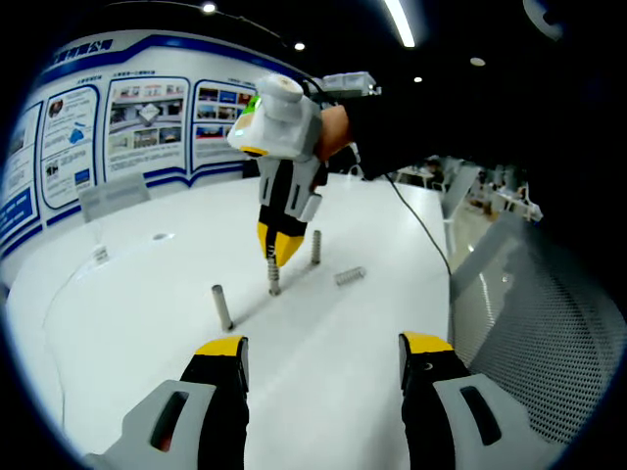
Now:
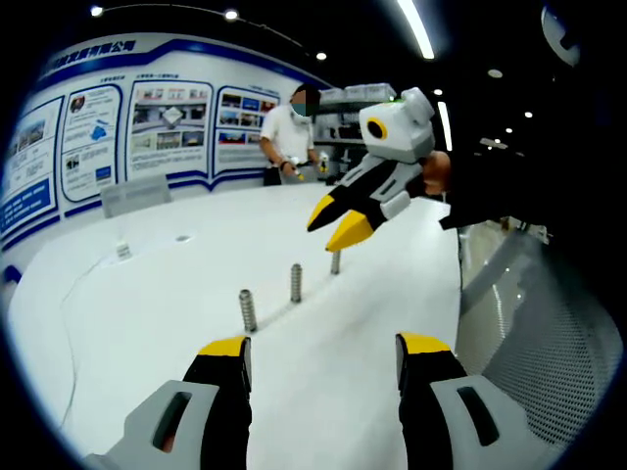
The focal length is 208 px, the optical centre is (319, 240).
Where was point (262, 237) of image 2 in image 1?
[239, 229]
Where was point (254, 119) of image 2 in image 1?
[231, 112]
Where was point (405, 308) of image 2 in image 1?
[391, 297]
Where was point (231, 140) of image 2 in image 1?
[209, 134]
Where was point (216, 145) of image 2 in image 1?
[193, 140]
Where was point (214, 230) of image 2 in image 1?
[190, 226]
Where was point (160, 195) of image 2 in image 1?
[138, 195]
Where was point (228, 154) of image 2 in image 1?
[206, 148]
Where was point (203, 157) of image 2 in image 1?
[181, 153]
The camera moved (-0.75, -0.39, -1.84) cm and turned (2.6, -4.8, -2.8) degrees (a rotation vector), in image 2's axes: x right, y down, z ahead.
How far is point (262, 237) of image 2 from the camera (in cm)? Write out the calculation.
Same point in image 1: (239, 229)
Lens distortion: small
Corrected for the turn = (239, 229) rotated by (-2.6, 4.8, 2.8) degrees = (259, 235)
Parallax in x = 259 − 262 = -3 px, too small to triangulate
Estimated depth ≈ 50.2 cm
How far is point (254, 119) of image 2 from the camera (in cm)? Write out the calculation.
Same point in image 1: (231, 112)
Lens distortion: too large to triangulate
Estimated depth ≈ 215.2 cm
